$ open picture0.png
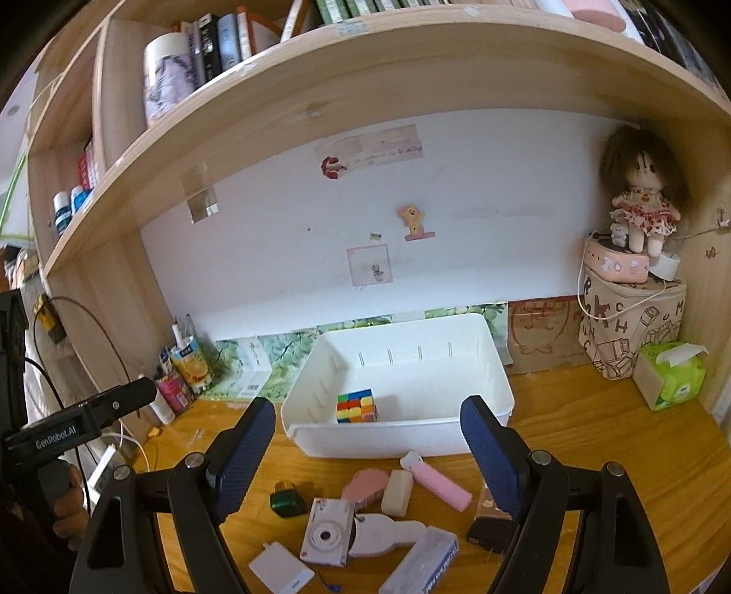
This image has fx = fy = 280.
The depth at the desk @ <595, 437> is 0.264 meters.
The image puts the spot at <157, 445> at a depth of 0.444 meters.
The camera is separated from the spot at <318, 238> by 0.495 meters.
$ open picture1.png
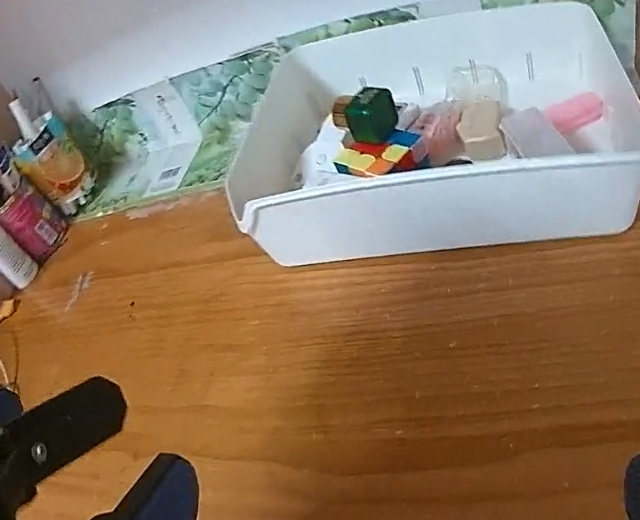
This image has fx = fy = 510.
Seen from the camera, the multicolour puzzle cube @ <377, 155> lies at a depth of 0.403 meters.
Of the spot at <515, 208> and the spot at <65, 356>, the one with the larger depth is the spot at <65, 356>.
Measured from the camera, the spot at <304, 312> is 0.402 meters away.
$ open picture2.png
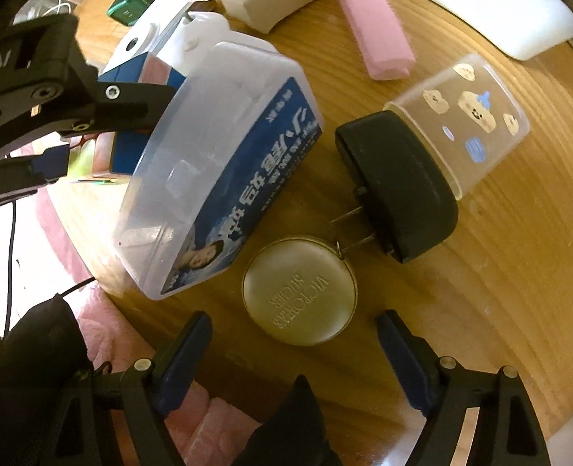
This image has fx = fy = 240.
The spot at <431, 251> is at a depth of 0.102 meters.
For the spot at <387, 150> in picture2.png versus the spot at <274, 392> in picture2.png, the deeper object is the spot at <274, 392> in picture2.png.
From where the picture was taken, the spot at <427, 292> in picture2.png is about 0.104 meters away.
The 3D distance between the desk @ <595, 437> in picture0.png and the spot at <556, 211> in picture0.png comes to 0.365 meters.
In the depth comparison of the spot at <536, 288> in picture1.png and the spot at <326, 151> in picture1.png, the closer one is the spot at <536, 288> in picture1.png.
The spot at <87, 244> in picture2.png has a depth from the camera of 0.151 meters.
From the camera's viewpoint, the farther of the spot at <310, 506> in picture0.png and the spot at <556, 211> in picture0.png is the spot at <556, 211> in picture0.png.
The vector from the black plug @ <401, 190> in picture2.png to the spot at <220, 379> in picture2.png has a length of 0.154 meters.
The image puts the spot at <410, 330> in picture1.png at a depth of 0.355 meters.
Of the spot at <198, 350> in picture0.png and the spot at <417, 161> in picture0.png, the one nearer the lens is the spot at <417, 161> in picture0.png.
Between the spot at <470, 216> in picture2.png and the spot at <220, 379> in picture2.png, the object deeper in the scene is the spot at <220, 379> in picture2.png.
